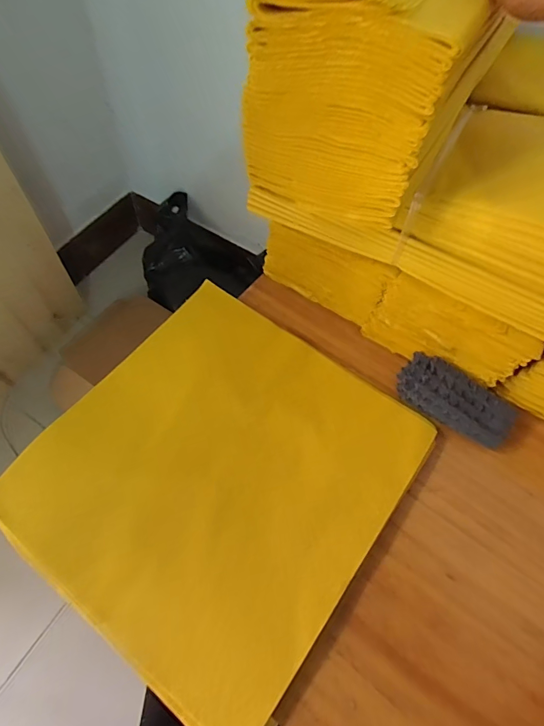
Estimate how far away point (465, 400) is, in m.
0.39
